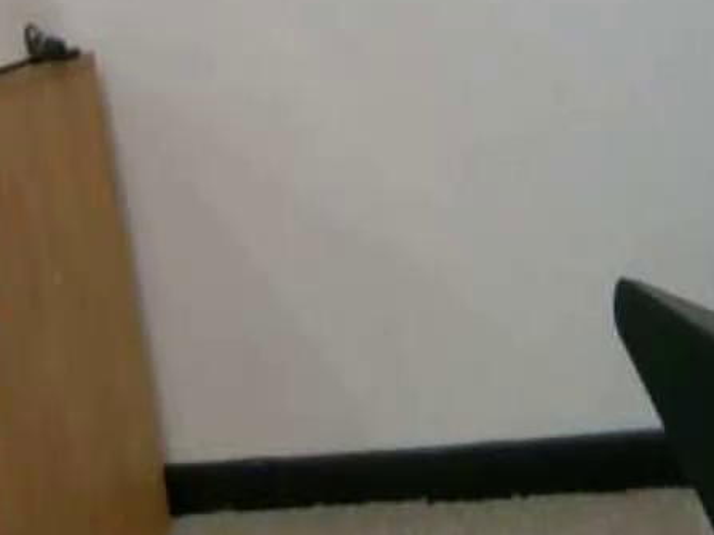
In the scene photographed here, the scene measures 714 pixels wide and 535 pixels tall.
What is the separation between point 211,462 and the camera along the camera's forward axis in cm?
94.2

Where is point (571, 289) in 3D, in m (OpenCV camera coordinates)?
(0.211, 0.016, 0.836)

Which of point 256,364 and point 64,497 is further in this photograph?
point 256,364

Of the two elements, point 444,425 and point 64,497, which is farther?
point 444,425

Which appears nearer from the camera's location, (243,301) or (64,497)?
(64,497)

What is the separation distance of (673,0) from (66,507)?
66.3cm

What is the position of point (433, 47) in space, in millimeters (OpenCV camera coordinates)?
(74, -166, 803)

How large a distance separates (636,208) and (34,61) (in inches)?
24.19

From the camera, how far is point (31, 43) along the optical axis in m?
0.845

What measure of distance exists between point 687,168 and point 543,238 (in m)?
0.137

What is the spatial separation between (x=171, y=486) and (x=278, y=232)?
27.8 centimetres

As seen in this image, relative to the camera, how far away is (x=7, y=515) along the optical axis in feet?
2.071

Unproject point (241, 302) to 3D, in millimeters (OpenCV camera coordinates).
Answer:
(-132, 30, 891)

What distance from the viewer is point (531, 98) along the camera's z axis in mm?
801

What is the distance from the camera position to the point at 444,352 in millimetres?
869

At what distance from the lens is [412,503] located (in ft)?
2.942

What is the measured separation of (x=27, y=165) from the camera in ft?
2.286

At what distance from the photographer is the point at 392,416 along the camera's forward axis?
2.931 ft

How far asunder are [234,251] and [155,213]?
0.098m

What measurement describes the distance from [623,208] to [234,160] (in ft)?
1.302

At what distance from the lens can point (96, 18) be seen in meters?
0.848
